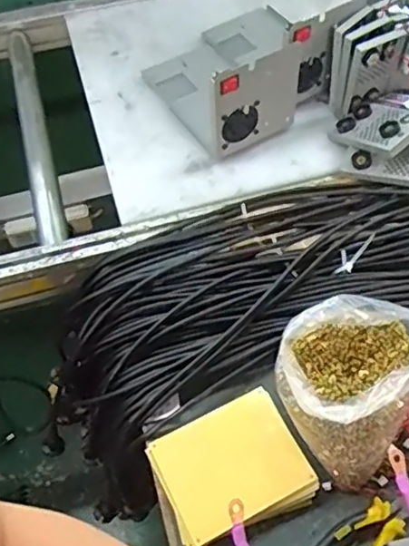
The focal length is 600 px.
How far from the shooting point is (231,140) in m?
0.962

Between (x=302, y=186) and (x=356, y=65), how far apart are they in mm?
210

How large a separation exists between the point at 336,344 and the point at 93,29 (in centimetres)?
87.1

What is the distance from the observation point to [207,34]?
1160 millimetres

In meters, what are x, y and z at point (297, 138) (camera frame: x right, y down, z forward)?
(0.159, -0.229, 1.014)

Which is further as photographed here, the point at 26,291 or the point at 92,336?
the point at 26,291

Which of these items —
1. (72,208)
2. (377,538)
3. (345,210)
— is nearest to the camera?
(377,538)

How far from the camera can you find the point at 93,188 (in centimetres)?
122.8

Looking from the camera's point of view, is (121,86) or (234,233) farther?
(121,86)

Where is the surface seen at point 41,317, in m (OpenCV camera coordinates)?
(-0.426, 0.116, 1.582)

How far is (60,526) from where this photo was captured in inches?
16.00

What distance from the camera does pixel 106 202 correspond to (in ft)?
4.054

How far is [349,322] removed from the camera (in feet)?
2.292

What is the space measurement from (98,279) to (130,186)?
0.589 feet

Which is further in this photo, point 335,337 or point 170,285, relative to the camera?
point 170,285

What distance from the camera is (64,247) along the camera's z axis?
0.899 meters

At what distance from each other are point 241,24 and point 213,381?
761 millimetres

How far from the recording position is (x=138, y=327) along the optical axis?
2.631 ft

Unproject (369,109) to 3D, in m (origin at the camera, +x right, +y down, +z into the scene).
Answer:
(0.271, -0.269, 0.977)

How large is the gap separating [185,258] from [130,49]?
53.6cm

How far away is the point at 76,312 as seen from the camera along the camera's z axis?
0.867 metres

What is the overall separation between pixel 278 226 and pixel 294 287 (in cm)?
11.6

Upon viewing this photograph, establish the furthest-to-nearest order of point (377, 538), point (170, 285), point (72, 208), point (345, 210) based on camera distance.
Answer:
1. point (72, 208)
2. point (345, 210)
3. point (170, 285)
4. point (377, 538)
